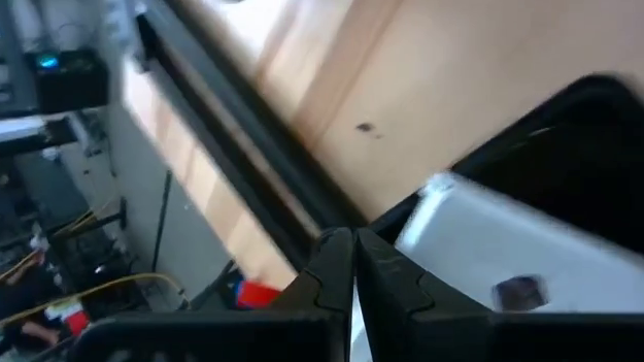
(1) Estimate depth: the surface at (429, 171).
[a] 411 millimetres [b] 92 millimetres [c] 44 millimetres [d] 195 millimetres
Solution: d
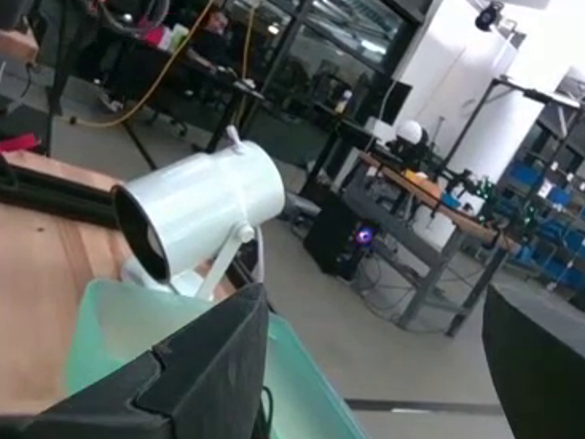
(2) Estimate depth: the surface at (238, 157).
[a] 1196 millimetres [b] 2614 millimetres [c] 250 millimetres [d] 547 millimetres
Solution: d
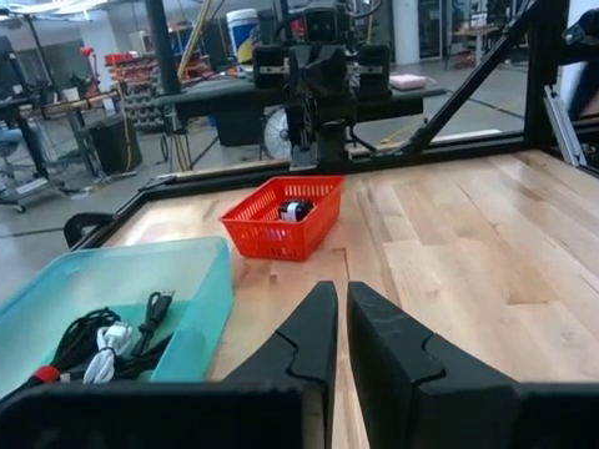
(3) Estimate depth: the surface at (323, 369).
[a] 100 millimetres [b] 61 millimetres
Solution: b
